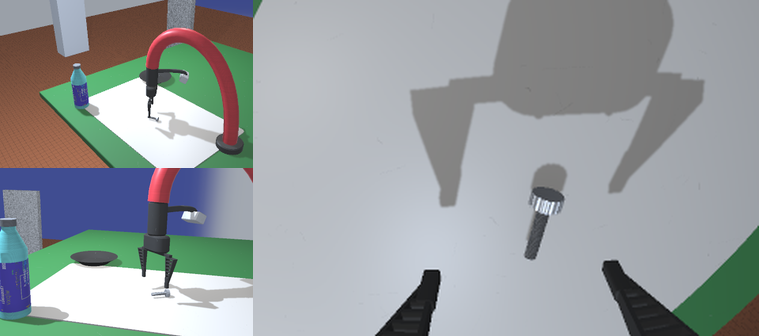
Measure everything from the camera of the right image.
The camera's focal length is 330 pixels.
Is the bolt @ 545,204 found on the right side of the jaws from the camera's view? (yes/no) yes
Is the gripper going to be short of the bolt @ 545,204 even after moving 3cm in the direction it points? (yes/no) no
